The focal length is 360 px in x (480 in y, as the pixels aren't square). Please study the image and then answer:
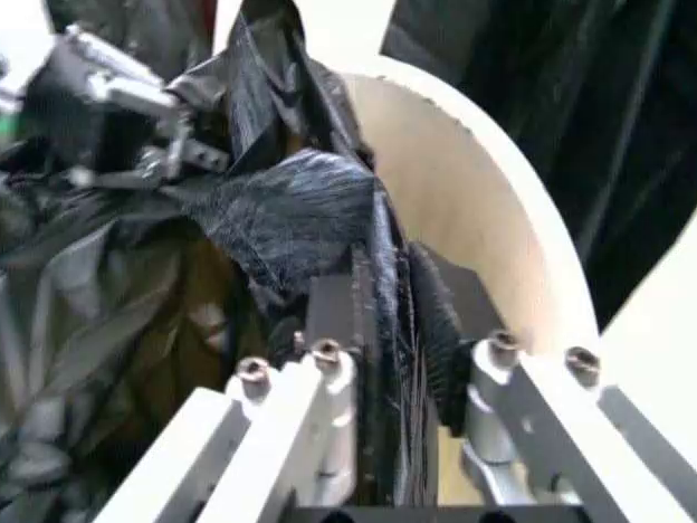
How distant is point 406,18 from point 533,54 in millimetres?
126

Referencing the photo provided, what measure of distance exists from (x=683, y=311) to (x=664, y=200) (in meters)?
0.110

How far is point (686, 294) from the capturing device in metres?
0.345

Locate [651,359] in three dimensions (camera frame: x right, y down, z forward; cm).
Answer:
(31.0, 7.5, 37.2)

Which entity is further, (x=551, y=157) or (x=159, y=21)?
(x=159, y=21)

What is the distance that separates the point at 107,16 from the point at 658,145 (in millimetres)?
678

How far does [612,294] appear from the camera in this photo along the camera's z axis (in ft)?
1.104

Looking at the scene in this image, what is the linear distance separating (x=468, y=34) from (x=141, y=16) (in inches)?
19.98

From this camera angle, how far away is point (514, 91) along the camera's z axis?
0.376 m

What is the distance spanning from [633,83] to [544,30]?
0.266 feet

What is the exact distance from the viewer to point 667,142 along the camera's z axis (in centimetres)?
29.0

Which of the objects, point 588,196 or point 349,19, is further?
point 349,19

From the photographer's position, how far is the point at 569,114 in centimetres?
33.7

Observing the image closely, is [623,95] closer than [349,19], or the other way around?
[623,95]

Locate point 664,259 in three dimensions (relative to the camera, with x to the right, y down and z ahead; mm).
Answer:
(275, -1, 317)

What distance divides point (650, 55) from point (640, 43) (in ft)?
0.035

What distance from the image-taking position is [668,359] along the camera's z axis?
0.364m

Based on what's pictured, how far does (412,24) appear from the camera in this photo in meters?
0.366

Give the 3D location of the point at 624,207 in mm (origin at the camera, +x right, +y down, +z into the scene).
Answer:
(241, -35, 318)

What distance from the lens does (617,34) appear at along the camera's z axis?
11.86 inches

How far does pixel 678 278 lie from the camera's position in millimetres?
340
